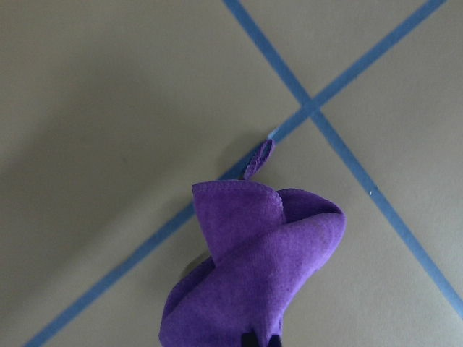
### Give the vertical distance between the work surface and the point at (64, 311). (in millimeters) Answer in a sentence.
The point at (64, 311) is 0 millimetres above the work surface.

